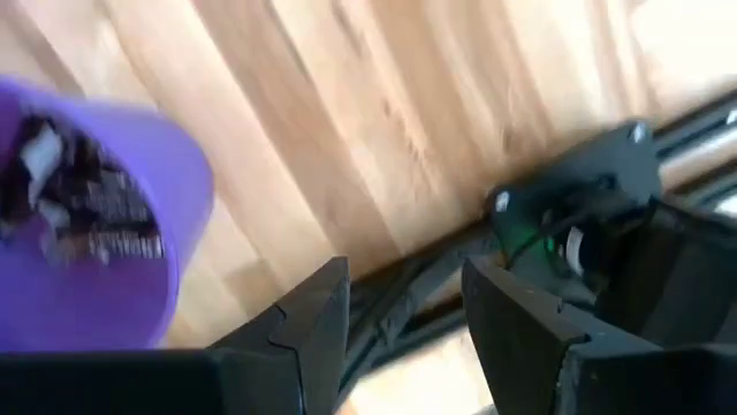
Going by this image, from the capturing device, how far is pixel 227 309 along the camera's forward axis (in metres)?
0.293

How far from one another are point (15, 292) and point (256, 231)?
0.449 feet

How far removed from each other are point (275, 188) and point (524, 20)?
20.8 cm

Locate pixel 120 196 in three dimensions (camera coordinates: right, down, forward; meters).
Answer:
(-0.157, -0.007, 0.228)

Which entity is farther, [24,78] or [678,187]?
[678,187]

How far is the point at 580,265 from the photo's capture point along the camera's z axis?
242mm

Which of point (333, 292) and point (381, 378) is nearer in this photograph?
point (333, 292)

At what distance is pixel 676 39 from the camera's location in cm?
26.8

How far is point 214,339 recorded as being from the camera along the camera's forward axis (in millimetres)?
300

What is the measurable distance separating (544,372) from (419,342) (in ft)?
0.818

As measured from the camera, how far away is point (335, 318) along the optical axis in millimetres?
84

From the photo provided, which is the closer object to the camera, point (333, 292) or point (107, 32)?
point (333, 292)

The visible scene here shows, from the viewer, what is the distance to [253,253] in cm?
28.1

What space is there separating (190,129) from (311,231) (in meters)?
0.108

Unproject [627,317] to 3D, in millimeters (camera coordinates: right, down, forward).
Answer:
(117, 51, 171)

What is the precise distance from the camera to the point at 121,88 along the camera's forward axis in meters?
0.237

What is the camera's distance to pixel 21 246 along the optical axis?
0.224 meters
